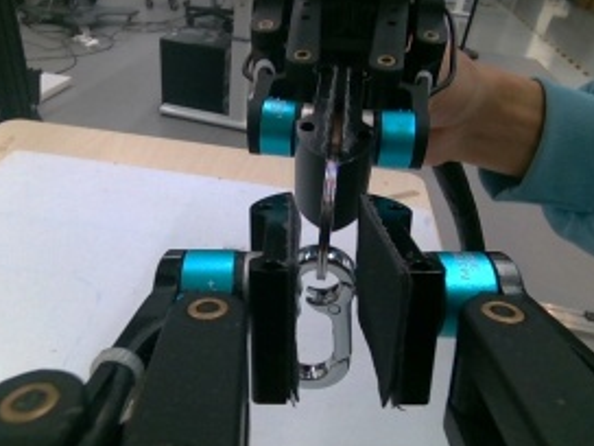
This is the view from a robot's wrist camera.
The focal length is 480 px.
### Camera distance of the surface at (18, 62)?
1.2 meters

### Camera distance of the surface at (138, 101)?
2.2 meters

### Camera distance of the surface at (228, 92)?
2.0 meters

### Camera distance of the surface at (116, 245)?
0.4 meters

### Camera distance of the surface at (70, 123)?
1.9 meters

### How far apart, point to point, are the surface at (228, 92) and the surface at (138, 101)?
0.5 meters

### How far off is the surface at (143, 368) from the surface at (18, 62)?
1.4 meters

